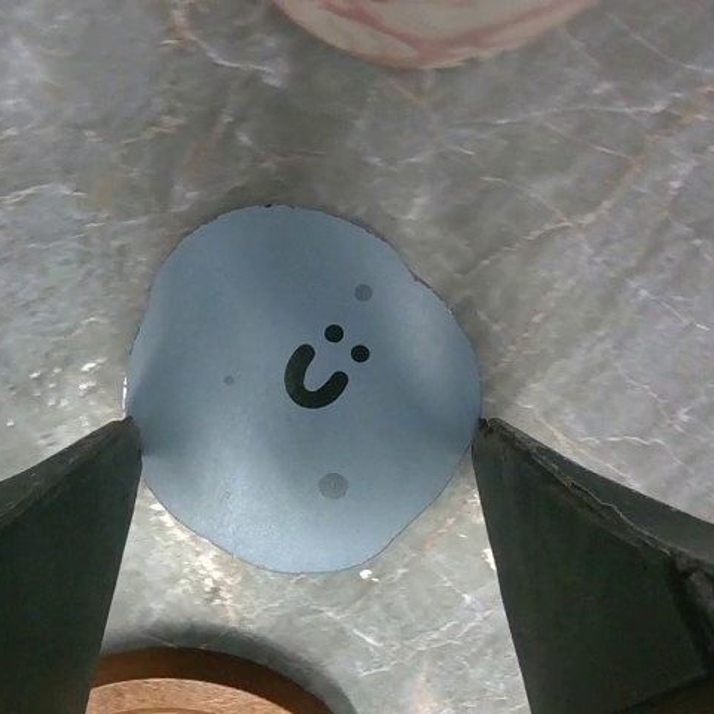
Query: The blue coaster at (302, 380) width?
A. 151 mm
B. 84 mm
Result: B.
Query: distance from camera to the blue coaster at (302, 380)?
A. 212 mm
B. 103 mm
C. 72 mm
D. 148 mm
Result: D.
